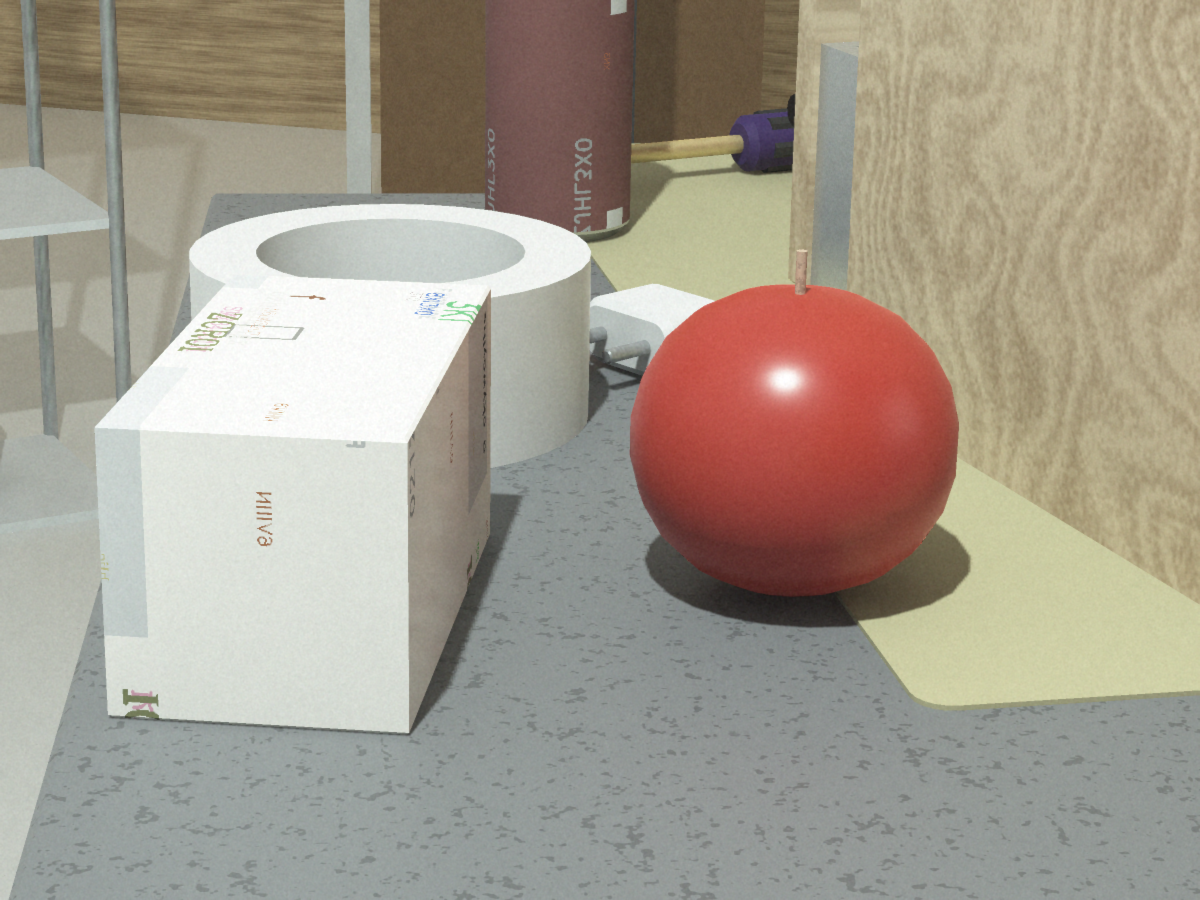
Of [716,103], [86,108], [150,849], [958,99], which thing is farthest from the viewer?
[86,108]

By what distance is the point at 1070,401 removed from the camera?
0.666m

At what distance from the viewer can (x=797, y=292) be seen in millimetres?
609

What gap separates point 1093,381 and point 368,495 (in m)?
0.212

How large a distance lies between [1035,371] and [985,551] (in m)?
0.055

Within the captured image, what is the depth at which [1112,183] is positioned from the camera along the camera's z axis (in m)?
0.638

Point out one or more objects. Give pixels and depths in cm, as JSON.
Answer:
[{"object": "box", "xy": [296, 504], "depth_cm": 53.4}]

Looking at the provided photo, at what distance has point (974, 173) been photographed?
69.8 cm

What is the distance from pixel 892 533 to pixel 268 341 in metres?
0.148

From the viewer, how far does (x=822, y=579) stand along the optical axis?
0.601 meters

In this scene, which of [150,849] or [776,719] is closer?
[150,849]

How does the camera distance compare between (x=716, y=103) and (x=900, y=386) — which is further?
(x=716, y=103)

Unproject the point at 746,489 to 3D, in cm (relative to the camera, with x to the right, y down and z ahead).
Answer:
(3.3, 0.9, 58.7)

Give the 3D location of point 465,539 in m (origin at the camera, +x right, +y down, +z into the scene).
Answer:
(-0.032, 0.021, 0.617)

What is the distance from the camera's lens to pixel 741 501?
1.930 feet

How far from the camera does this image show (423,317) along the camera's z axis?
0.612 metres

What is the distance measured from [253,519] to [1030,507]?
23.6 centimetres

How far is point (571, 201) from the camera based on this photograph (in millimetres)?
932
